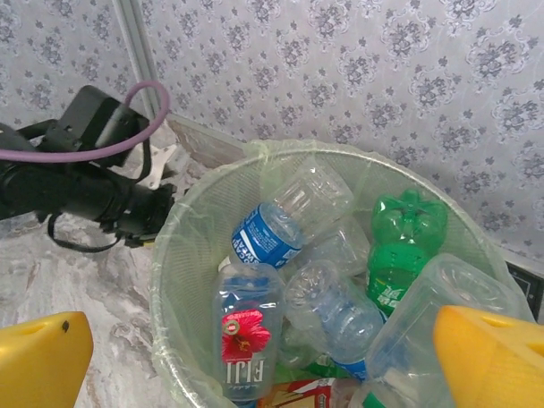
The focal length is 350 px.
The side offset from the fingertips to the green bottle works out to 0.12 m right.
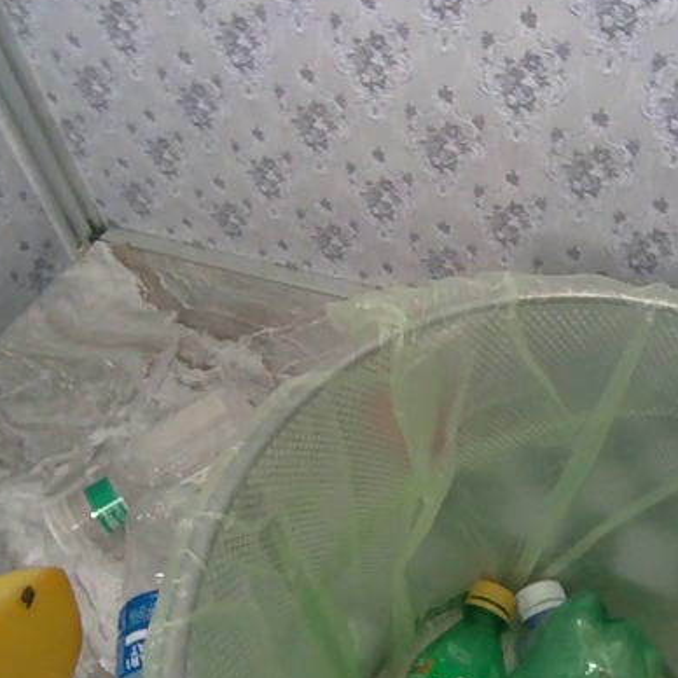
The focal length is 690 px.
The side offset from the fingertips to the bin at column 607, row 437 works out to 0.10 m right.
